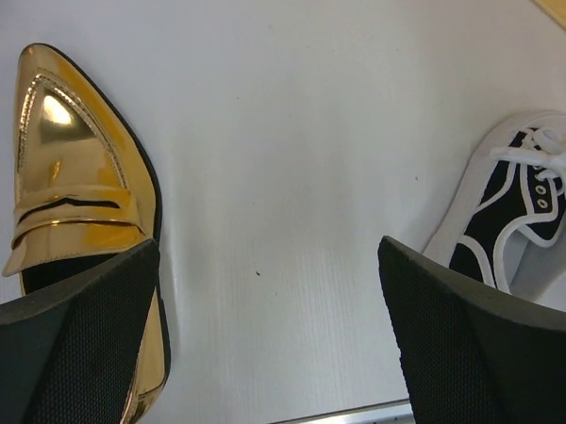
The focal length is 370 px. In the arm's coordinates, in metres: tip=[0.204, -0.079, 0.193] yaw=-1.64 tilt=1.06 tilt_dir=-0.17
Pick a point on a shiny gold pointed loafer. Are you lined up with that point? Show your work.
Shiny gold pointed loafer: pixel (87, 187)
Where the gripper would land, going straight down: (230, 254)
Offset right in the picture ≈ -0.105 m
Offset up in the picture ≈ 0.045 m
Picture right, in the arm's axes = (cos(yaw), sin(yaw)) = (cos(-1.64), sin(-1.64)) = (-0.069, -0.998)
Picture up, in the arm's axes = (-sin(yaw), cos(yaw)) = (0.998, -0.069)
Move = offset right * picture right + offset up * picture up = -0.105 * (-0.069, -0.998) + 0.045 * (0.998, -0.069) = (0.052, 0.102) m
Goal = tip + move = (0.204, -0.079) + (0.052, 0.102) = (0.256, 0.023) m
Distance to move = sqrt(0.052^2 + 0.102^2) = 0.114 m
Lined up (within 0.02 m)? 0.114 >= 0.02, so no
